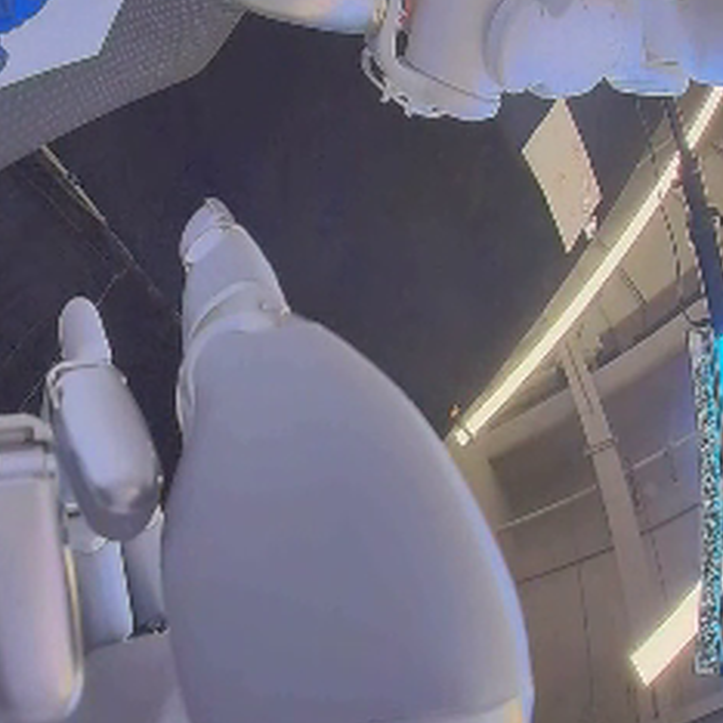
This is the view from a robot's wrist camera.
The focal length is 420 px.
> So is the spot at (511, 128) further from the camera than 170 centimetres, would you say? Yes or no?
no
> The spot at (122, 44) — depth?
about 31.7 centimetres
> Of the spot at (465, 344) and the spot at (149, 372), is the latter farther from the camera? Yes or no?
no
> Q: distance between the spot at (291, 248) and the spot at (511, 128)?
about 66.9 centimetres
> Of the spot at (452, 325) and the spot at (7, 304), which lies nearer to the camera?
the spot at (7, 304)
